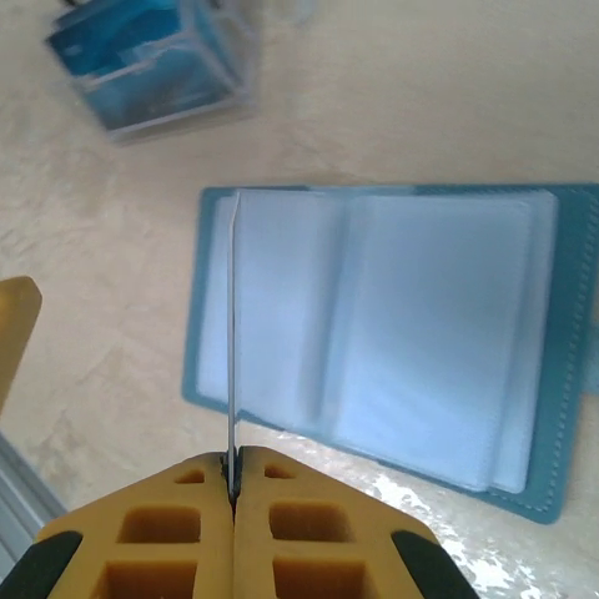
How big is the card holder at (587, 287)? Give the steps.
Actual size ~ 16.0 cm
Opposite edges: (191, 298), (585, 356)
Size in the image = sqrt((585 - 191)**2 + (356 - 298)**2) = 398 px
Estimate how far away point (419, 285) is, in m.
0.175
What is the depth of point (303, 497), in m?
0.072
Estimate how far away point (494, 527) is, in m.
0.162
